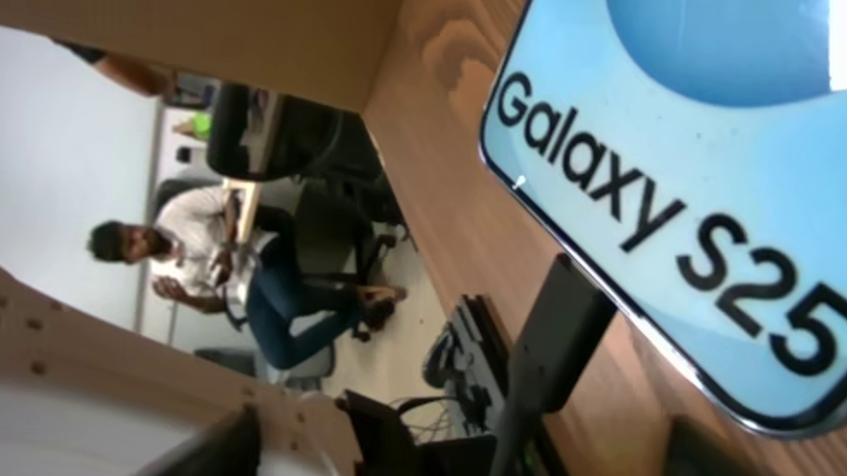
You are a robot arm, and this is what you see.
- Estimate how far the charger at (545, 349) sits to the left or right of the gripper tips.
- right: 0.013 metres
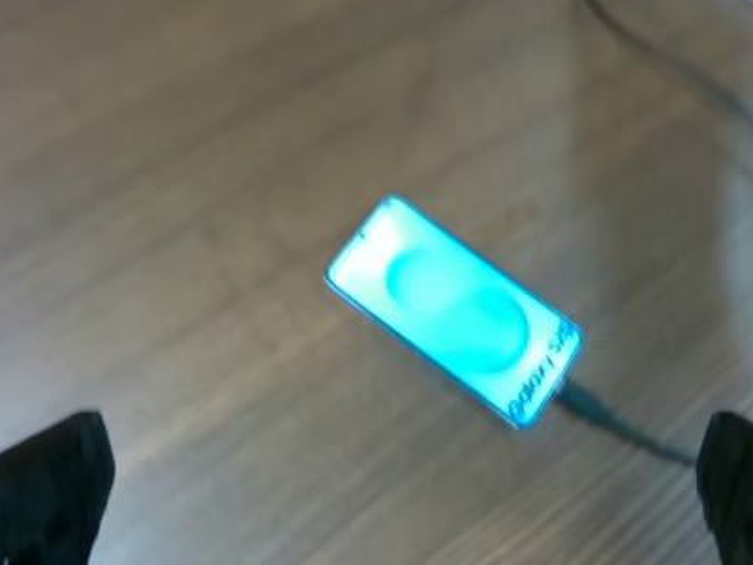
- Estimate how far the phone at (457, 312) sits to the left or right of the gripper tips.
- right: 0.026 metres
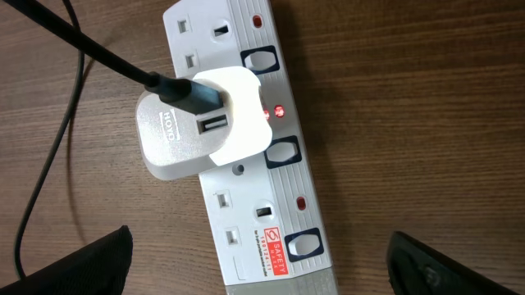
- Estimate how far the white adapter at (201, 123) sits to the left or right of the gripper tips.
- left: 0.028 metres
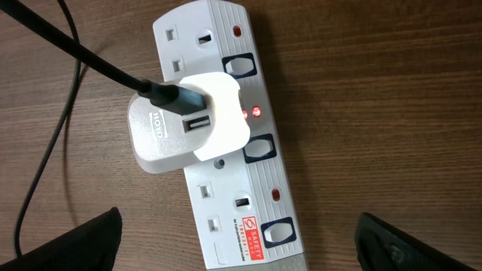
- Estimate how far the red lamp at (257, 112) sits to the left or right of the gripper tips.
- right: 0.012 metres
